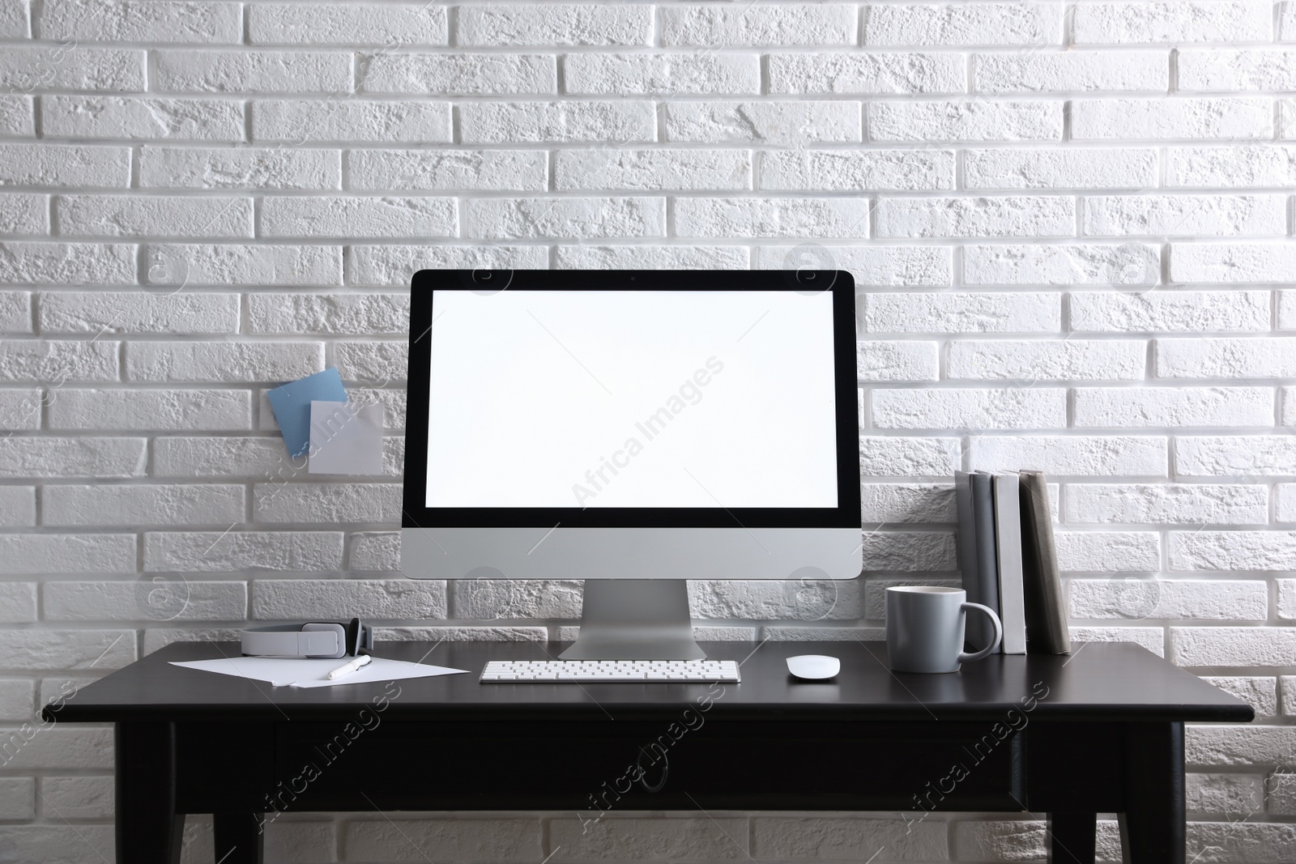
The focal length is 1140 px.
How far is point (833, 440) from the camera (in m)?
1.460
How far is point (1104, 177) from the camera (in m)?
1.705
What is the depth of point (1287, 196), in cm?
170.5
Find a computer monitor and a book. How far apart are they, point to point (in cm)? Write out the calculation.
Computer monitor: at (630, 436), depth ~ 145.5 cm
Book: at (1010, 563), depth ~ 148.9 cm
Gap in the image plane ~ 52.4 cm
Depth gap = 148.9 - 145.5 = 3.4 cm
Distance = sqrt(gap in the image plane**2 + depth gap**2) = sqrt(52.4**2 + 3.4**2) = 52.5 cm
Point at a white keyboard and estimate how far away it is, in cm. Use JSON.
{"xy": [608, 671], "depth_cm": 133.6}
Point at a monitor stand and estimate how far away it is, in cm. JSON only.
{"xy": [635, 622], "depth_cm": 147.7}
